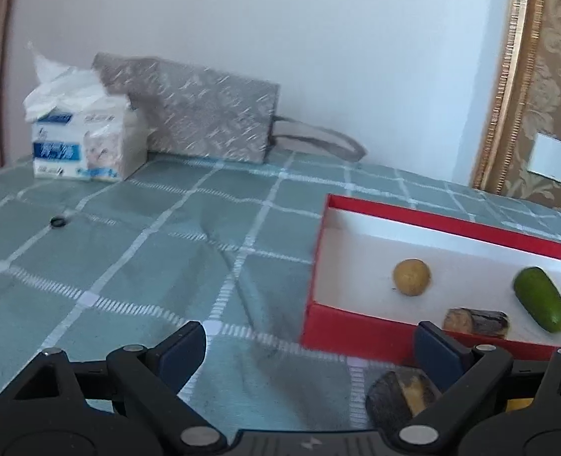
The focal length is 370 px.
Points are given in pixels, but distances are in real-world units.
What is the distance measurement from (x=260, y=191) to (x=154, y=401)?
0.378 meters

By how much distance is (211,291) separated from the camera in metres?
0.250

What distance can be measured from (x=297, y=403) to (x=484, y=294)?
207 millimetres

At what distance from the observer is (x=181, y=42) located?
743 millimetres

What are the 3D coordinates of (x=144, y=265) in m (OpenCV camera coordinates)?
(-0.103, 0.027, 0.266)

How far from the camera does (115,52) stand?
76.0cm

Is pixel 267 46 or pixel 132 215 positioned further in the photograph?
pixel 267 46

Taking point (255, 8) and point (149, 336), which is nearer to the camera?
point (149, 336)

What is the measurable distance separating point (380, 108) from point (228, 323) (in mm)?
672

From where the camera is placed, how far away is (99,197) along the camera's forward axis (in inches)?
14.25

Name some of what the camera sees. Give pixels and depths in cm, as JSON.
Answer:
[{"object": "green checked cloth", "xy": [115, 254], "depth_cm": 27.4}, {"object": "red box", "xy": [364, 334], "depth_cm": 19.9}]

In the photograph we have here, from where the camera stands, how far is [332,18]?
694 mm

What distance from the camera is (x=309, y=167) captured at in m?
0.561

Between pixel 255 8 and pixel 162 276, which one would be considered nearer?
pixel 162 276

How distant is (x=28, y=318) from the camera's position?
0.191 meters

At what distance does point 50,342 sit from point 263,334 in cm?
13.1

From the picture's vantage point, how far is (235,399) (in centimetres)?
17.1

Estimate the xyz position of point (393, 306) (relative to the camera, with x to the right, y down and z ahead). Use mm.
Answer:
(82, 58, 259)
